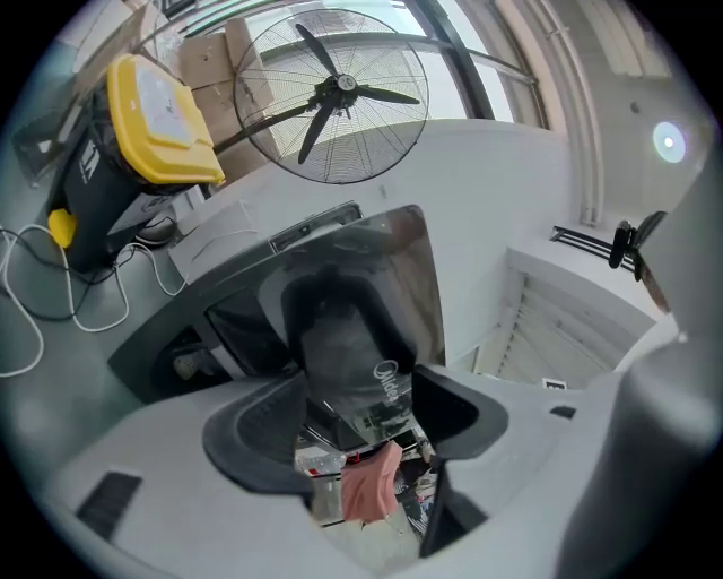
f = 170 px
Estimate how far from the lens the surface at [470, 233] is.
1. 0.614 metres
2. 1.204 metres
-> 2. 1.204 metres
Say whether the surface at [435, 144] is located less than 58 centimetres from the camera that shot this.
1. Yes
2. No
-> 2. No
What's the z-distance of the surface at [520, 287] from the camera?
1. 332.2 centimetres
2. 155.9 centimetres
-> 2. 155.9 centimetres
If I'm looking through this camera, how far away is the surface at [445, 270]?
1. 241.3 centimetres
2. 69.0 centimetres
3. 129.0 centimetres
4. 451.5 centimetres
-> 3. 129.0 centimetres
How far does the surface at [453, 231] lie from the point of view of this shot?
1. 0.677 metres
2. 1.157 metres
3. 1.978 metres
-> 2. 1.157 metres
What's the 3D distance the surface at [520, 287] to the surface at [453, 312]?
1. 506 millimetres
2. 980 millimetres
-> 2. 980 millimetres
